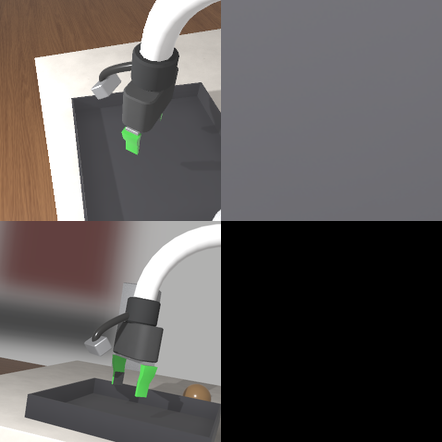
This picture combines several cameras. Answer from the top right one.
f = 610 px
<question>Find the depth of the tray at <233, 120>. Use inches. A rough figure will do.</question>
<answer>6 in</answer>
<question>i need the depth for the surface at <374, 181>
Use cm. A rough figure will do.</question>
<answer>17 cm</answer>
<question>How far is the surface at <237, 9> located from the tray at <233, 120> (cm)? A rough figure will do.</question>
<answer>3 cm</answer>
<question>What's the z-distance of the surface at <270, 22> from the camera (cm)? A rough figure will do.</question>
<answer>14 cm</answer>
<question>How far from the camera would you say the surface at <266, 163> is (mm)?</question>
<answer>166 mm</answer>
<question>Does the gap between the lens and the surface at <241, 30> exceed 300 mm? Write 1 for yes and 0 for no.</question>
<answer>0</answer>
